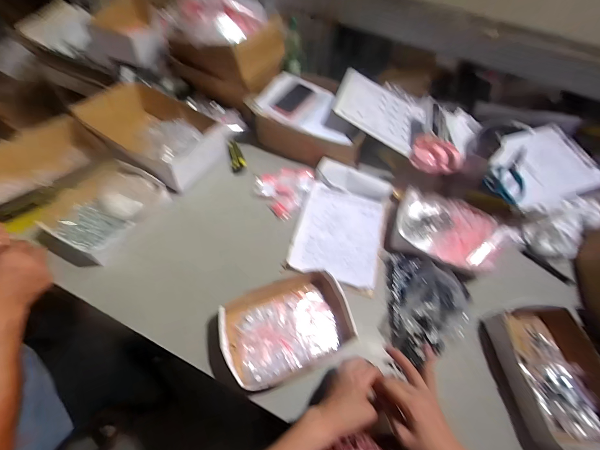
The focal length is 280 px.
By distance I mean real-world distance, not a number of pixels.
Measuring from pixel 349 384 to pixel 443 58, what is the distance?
3.319ft

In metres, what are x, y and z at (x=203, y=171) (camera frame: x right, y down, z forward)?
(-0.273, -0.152, 0.794)

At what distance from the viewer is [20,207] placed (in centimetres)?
63.1

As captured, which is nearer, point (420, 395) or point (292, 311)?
point (420, 395)

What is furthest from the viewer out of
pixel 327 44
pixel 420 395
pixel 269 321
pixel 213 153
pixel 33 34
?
pixel 33 34

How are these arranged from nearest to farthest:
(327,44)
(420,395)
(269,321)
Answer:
(420,395), (269,321), (327,44)

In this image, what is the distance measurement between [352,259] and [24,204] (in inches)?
30.40

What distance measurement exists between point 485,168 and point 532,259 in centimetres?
26.6

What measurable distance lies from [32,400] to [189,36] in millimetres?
996

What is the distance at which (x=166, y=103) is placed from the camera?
843 mm

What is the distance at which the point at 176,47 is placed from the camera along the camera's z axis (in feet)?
2.95

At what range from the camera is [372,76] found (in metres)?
1.12

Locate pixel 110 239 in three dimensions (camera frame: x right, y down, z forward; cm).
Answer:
(-42.9, 3.2, 63.2)

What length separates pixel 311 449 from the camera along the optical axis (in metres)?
0.44

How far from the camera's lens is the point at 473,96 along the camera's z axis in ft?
3.17

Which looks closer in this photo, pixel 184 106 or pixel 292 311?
pixel 292 311

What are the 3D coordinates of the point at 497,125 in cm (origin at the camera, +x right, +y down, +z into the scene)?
(59.7, -30.1, 84.5)

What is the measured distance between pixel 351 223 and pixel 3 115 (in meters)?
2.10

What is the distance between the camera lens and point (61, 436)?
616 mm

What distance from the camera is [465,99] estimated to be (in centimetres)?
100.1

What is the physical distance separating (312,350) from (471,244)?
0.44 metres

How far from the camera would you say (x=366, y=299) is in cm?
65.0

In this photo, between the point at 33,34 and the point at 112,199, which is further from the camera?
the point at 33,34
